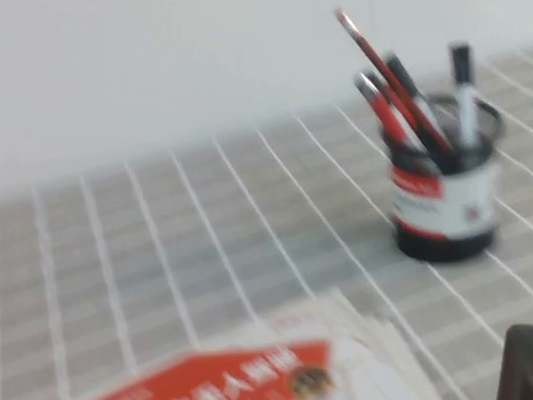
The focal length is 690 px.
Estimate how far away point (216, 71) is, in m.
0.73
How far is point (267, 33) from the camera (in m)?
0.73
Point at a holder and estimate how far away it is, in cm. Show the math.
Pixel: (444, 206)
Endpoints: (394, 190), (497, 177)
Size in pixels = √((497 - 394)² + (190 - 177)²) = 104 px
Real size ≈ 7.5 cm
Depth = focal length × real size / size in pixels = 690 × 7.5 / 104 = 49.8 cm
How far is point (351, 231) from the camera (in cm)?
58.0
